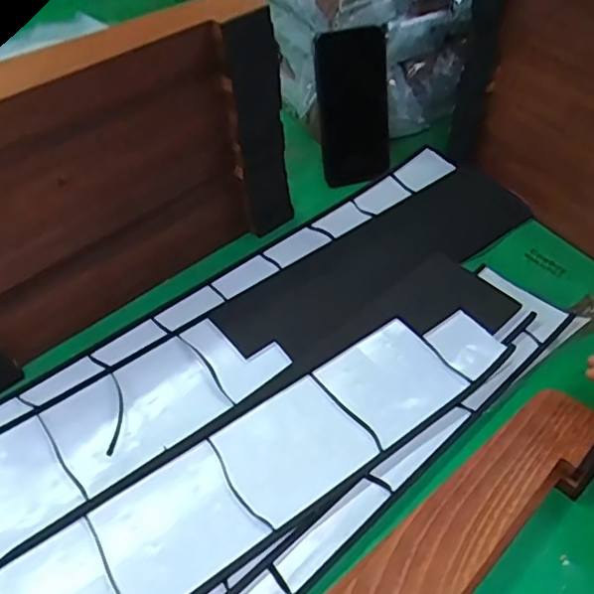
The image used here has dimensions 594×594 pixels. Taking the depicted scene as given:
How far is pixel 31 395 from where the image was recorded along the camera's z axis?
48.3 cm

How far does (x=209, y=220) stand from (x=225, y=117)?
0.348 feet

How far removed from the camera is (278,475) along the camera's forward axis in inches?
16.78

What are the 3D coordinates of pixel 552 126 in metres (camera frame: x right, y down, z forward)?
(0.249, -0.166, 0.571)

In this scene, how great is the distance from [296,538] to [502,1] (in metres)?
0.482

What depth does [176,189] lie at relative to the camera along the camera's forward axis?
0.538 metres

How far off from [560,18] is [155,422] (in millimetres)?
489

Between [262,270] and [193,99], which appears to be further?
[262,270]

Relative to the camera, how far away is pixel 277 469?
1.409ft

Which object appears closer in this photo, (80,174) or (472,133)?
(80,174)

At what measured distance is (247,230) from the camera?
24.19 inches

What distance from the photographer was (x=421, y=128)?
0.716 metres

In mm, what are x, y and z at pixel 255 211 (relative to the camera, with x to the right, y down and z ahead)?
(-42, -89, 604)

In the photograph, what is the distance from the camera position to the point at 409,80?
0.683 metres

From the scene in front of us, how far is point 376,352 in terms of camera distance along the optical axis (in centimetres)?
49.6

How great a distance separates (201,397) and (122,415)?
62 millimetres

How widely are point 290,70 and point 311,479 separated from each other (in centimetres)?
49.0

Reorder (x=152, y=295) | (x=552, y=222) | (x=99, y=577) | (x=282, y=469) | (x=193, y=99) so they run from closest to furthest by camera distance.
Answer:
(x=99, y=577) < (x=282, y=469) < (x=193, y=99) < (x=152, y=295) < (x=552, y=222)

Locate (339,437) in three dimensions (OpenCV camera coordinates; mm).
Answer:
(32, 107, 446)

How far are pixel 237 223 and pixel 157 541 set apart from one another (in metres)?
0.320

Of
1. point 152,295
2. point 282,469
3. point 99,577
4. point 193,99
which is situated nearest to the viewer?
point 99,577

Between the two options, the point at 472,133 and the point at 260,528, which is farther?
the point at 472,133

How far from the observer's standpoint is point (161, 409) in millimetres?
469
